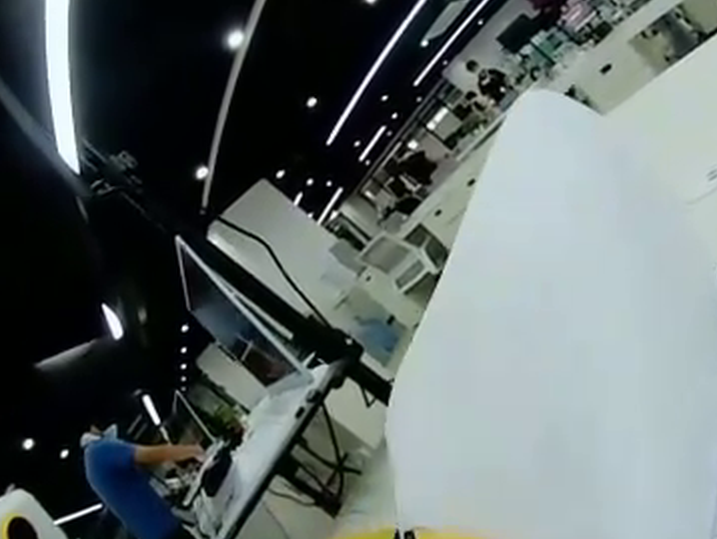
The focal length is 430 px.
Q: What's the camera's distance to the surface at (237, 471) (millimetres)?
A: 580
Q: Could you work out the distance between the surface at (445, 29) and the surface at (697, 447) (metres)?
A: 6.33
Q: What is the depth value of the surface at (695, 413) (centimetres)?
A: 15
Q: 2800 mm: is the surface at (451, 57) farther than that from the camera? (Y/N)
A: Y
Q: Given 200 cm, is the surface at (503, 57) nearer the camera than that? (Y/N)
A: N
